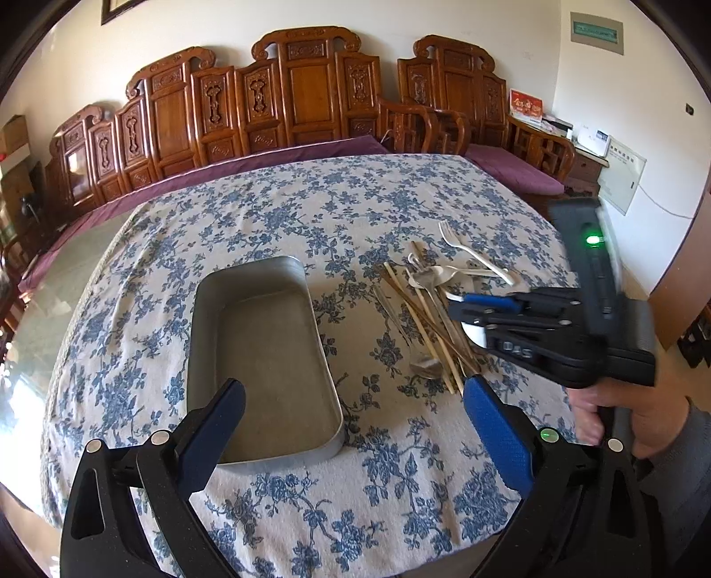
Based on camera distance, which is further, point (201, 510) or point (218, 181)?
point (218, 181)

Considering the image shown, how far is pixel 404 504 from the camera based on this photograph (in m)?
0.176

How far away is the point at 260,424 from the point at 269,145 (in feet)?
4.222

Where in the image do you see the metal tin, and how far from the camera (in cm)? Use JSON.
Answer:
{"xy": [267, 356], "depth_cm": 27.1}

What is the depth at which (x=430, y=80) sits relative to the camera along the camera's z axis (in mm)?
1046

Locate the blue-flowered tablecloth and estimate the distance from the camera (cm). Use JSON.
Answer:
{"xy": [311, 214], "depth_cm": 46.1}

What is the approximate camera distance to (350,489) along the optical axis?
0.186 metres

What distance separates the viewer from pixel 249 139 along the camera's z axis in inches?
42.28

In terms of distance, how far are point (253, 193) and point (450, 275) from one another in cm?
44.8

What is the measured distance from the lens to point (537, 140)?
101.9 centimetres

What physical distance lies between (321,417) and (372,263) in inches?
8.45

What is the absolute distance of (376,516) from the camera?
0.169 m

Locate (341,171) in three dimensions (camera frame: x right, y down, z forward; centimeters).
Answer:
(-3.3, -31.2, 59.9)

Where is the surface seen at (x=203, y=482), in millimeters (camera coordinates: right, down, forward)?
(-53, 63, 69)

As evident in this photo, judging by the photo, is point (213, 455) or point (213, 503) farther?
point (213, 503)

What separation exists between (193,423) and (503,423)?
0.109 m

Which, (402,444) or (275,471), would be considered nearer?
(275,471)

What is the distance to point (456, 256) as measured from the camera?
0.382 m

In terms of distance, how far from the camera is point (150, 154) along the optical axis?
949mm
